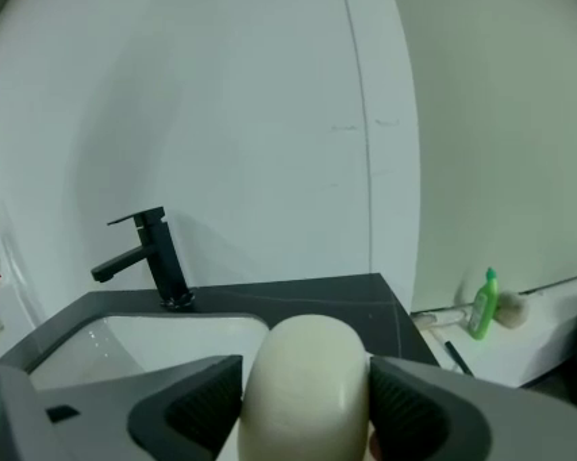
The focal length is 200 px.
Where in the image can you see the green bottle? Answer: (x=487, y=302)
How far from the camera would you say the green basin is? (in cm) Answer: not in the image
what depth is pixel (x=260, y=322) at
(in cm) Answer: ~27.5cm
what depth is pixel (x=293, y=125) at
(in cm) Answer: ~31.4cm
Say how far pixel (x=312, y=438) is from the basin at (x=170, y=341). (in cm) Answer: ~35.0cm
